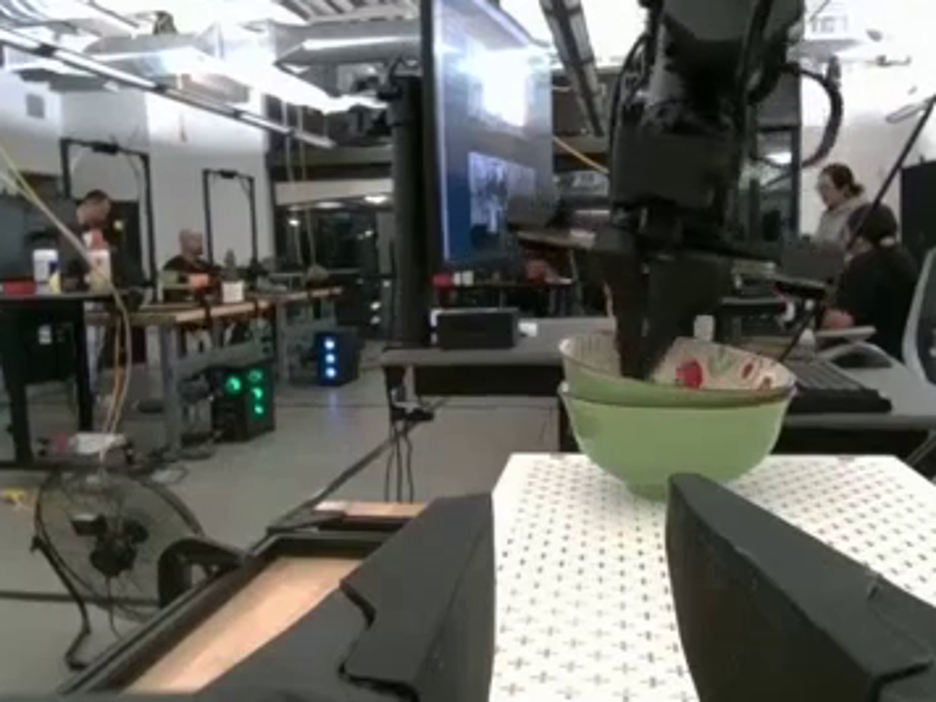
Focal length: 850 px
Lining my fingers up with the bowl at (648, 443) takes a sideways move of 2.4 inches right.
To be level with the bowl at (648, 443), the gripper must still advance 10.2 inches.
